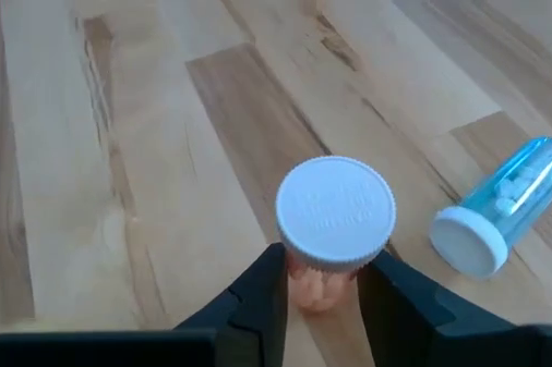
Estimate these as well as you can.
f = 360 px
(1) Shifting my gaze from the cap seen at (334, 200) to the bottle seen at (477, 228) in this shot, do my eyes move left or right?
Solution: right
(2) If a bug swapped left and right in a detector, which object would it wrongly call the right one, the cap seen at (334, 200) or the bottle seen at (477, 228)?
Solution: the cap
